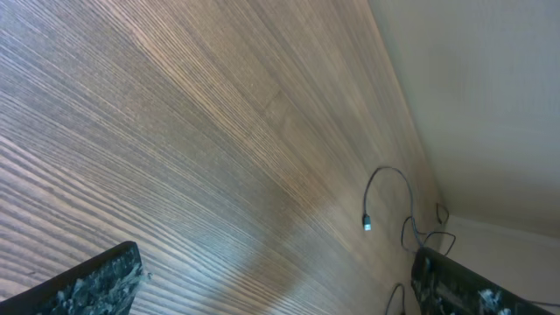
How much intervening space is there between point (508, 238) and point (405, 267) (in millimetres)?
452

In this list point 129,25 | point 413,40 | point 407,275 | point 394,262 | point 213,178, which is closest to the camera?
point 129,25

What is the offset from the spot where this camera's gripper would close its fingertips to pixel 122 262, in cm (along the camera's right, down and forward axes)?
(-4.6, -0.3, -1.1)

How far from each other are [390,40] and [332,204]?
35.4cm

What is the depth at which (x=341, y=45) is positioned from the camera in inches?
18.52

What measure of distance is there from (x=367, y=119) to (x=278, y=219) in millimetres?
282

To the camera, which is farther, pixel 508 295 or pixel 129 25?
pixel 129 25

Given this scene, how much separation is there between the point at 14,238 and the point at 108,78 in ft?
0.464

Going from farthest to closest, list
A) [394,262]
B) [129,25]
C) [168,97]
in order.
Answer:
1. [394,262]
2. [168,97]
3. [129,25]

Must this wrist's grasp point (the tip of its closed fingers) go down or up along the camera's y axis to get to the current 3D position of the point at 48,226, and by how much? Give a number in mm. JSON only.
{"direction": "down", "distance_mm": 20}

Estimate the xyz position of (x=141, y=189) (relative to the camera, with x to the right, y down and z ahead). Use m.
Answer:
(-0.132, 0.029, 0.268)

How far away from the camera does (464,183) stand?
86.0 cm

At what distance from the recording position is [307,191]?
1.463 feet

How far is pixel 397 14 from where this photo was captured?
20.53 inches

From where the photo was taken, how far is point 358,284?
60.1cm

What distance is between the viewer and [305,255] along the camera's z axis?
459mm

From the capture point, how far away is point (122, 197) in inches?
10.14

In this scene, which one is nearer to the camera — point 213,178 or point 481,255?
point 213,178

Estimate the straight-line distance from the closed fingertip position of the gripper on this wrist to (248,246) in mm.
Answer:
291

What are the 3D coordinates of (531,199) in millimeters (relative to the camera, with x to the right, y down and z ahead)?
(698, 115, 780)

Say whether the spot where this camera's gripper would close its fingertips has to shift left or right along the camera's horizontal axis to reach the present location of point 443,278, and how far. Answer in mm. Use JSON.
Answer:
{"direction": "right", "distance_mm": 46}

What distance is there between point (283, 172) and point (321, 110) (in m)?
0.122

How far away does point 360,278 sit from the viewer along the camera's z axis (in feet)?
1.974

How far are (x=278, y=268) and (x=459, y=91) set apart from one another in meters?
0.521

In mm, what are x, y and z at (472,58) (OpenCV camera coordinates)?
(357, -186, 521)

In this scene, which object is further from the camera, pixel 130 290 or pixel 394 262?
pixel 394 262

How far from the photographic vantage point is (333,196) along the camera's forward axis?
19.66 inches
